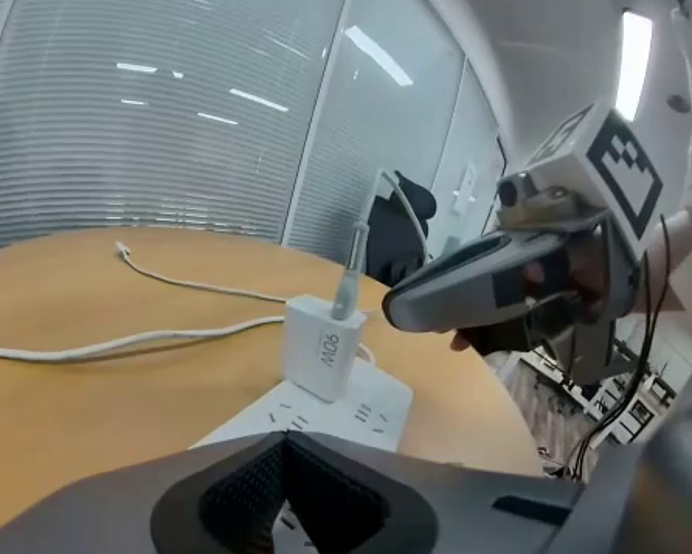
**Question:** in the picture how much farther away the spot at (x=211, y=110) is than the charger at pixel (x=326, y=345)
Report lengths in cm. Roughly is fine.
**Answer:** 46 cm.

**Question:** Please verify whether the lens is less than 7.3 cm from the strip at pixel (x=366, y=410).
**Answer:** No.

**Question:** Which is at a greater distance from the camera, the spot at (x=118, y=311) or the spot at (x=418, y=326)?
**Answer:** The spot at (x=118, y=311).

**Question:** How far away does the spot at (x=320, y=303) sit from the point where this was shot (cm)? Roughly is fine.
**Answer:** 15 cm.

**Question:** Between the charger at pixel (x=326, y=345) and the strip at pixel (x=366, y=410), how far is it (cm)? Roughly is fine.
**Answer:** 6 cm.

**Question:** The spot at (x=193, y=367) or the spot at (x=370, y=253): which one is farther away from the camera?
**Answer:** The spot at (x=370, y=253).

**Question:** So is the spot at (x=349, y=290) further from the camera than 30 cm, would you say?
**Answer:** No.

